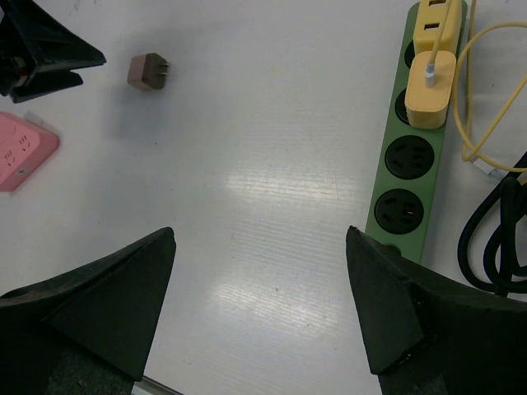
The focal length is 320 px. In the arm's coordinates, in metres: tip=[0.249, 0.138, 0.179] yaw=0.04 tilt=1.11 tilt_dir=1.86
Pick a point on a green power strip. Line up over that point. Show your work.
Green power strip: pixel (401, 201)
Going straight down, the gripper lands at: (349, 244)
Offset right in the picture ~ 0.050 m
Offset up in the picture ~ 0.032 m
Picture right, in the arm's axes = (cos(yaw), sin(yaw)) = (cos(0.04), sin(0.04)) = (0.999, 0.040)
Picture up, in the arm's axes = (-sin(yaw), cos(yaw)) = (-0.040, 0.999)
Move = offset right * picture right + offset up * picture up = 0.050 * (0.999, 0.040) + 0.032 * (-0.040, 0.999) = (0.049, 0.034) m
Goal = tip + move = (0.249, 0.138) + (0.049, 0.034) = (0.298, 0.172) m
Distance to move = sqrt(0.049**2 + 0.034**2) = 0.060 m
Already lined up (within 0.02 m)? 0.060 >= 0.02, so no
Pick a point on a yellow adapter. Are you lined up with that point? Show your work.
Yellow adapter: pixel (426, 103)
Going straight down, the gripper lands at: (349, 244)
Offset right in the picture ~ 0.075 m
Offset up in the picture ~ 0.091 m
Picture right, in the arm's axes = (cos(yaw), sin(yaw)) = (cos(0.04), sin(0.04)) = (0.999, 0.040)
Picture up, in the arm's axes = (-sin(yaw), cos(yaw)) = (-0.040, 0.999)
Move = offset right * picture right + offset up * picture up = 0.075 * (0.999, 0.040) + 0.091 * (-0.040, 0.999) = (0.071, 0.094) m
Goal = tip + move = (0.249, 0.138) + (0.071, 0.094) = (0.320, 0.232) m
Distance to move = sqrt(0.071**2 + 0.094**2) = 0.118 m
Lined up (within 0.02 m)? 0.118 >= 0.02, so no
